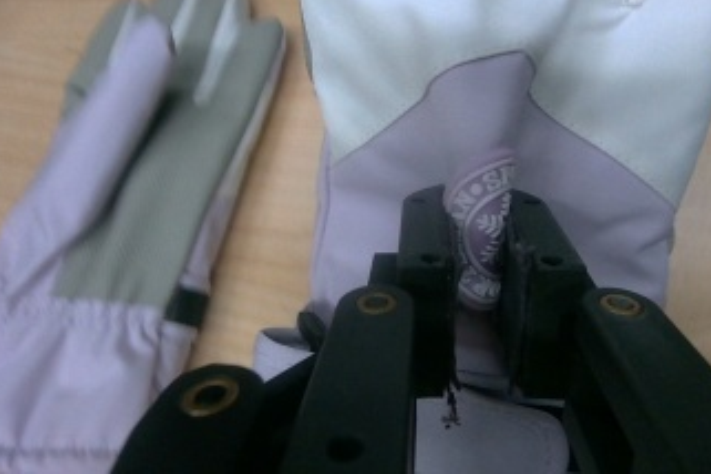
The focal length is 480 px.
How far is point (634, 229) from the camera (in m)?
0.125
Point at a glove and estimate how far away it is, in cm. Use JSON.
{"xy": [76, 326], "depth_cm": 19.0}
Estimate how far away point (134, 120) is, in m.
0.208
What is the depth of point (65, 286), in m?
0.198
